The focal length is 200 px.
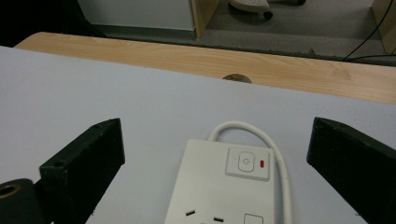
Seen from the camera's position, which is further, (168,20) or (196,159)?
(168,20)

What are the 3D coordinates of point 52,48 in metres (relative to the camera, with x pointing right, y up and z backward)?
(-0.331, 0.146, -0.460)

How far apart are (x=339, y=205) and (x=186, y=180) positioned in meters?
0.136

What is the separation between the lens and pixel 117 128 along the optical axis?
8.6 cm

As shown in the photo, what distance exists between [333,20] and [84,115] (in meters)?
1.793

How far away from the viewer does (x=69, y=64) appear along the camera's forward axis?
374 millimetres

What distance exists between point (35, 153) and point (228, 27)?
1.578 m

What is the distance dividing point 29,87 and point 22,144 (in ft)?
0.432

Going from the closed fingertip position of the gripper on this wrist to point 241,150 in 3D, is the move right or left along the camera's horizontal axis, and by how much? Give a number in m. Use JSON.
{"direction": "right", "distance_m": 0.033}

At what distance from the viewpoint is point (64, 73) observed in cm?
35.7

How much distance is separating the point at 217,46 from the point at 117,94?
1259 mm

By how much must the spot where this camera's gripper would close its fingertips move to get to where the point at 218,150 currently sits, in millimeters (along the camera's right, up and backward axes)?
(11, -31, -86)

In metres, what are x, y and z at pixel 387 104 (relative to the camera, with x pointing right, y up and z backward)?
(0.220, 0.009, -0.235)

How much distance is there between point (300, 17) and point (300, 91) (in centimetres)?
162.1

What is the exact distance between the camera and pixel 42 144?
262mm

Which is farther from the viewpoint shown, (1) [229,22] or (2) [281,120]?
(1) [229,22]

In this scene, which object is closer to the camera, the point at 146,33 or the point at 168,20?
the point at 168,20

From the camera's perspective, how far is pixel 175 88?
29.8cm

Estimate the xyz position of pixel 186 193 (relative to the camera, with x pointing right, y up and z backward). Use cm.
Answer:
(-1.0, -7.1, -17.5)

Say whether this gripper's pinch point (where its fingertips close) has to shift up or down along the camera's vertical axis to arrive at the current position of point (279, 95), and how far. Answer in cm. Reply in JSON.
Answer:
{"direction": "up", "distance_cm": 2.8}

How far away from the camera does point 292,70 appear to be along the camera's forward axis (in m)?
0.320

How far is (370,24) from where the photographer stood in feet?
4.575

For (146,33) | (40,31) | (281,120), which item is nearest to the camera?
(281,120)

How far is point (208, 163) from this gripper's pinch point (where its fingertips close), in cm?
8.9

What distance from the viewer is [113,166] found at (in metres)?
0.081

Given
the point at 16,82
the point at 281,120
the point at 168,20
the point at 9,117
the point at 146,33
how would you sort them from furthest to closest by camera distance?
the point at 146,33 > the point at 168,20 > the point at 16,82 > the point at 9,117 > the point at 281,120

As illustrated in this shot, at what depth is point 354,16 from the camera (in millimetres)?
1480
